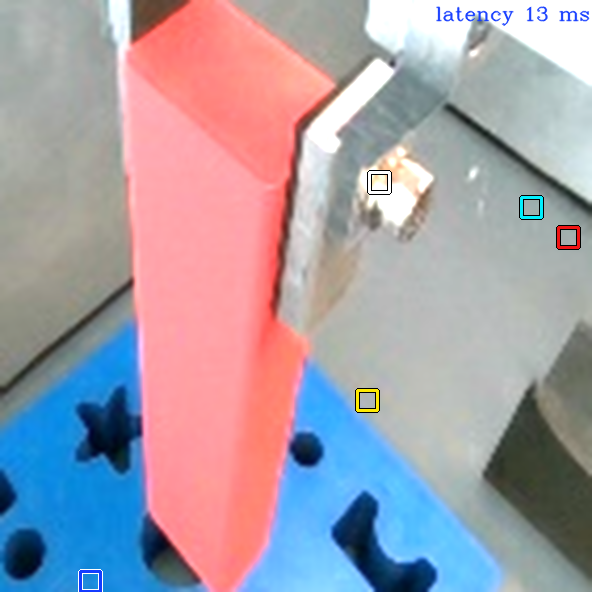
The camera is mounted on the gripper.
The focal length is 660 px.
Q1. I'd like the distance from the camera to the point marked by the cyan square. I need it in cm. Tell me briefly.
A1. Maybe 59.5 cm.

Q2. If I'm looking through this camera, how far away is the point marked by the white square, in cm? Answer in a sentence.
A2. The depth is 12.3 cm.

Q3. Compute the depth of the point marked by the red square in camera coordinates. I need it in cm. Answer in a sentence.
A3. It's roughly 58.1 cm from the lens.

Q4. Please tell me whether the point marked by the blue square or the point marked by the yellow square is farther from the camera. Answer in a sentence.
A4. The point marked by the yellow square lies farther out.

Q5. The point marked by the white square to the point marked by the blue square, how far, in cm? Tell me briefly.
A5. About 26.2 cm apart.

